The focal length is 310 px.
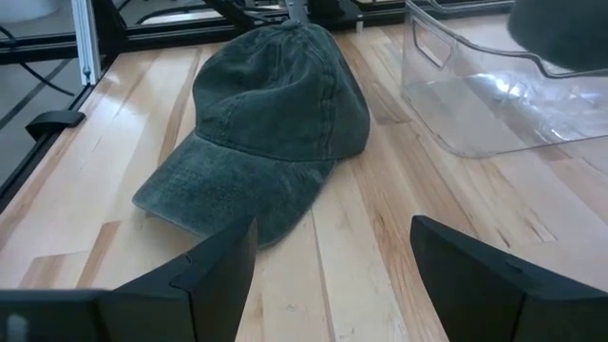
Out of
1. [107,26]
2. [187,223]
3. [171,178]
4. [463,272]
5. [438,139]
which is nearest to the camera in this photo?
[463,272]

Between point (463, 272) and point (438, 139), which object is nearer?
point (463, 272)

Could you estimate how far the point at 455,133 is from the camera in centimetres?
30.6

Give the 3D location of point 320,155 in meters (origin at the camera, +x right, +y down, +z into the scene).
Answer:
(0.014, -0.015, 0.271)

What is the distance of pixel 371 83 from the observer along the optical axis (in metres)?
0.41

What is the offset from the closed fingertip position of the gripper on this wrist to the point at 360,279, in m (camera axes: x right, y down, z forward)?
(0.028, 0.056, 0.104)

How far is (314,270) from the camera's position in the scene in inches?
8.69

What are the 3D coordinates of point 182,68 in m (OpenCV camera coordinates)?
(-0.186, -0.158, 0.467)

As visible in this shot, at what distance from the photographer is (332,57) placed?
0.27 metres

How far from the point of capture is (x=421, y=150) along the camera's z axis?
306mm

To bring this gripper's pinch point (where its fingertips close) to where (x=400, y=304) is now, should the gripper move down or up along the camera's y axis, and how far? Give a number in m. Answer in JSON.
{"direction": "down", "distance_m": 0.067}

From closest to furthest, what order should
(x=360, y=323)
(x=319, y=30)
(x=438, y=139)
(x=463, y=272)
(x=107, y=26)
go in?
(x=463, y=272), (x=360, y=323), (x=319, y=30), (x=438, y=139), (x=107, y=26)

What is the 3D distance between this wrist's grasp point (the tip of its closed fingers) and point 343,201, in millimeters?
157

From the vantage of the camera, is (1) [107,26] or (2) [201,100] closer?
(2) [201,100]

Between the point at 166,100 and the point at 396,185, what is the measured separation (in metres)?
0.31

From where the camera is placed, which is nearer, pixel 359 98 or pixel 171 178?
pixel 171 178

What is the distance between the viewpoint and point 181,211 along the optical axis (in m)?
0.22

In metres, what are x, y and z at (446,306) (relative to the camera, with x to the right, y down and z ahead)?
(0.039, 0.037, 0.084)

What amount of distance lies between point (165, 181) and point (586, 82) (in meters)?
0.35

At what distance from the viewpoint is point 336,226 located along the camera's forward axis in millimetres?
247

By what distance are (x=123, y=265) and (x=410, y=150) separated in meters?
0.27

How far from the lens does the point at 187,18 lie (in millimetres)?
585

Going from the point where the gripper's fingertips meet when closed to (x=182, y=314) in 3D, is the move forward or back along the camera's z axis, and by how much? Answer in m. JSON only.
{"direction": "back", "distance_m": 0.053}

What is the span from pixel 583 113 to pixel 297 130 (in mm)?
279

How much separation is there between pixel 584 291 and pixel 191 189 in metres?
0.22

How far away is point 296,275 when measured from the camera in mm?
218

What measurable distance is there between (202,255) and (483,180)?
272 millimetres
